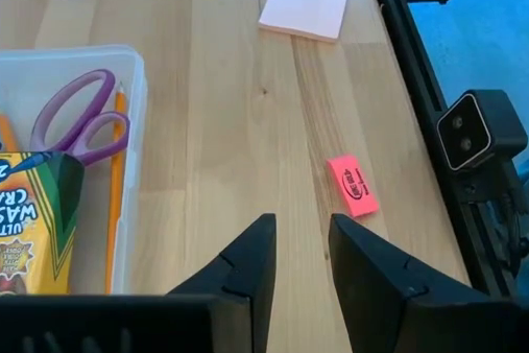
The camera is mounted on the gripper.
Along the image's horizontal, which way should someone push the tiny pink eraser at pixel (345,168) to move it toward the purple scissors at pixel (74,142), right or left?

left

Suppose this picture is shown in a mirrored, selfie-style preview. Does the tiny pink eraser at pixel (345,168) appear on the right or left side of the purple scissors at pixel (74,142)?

left

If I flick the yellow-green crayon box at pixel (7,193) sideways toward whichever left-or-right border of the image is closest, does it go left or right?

left

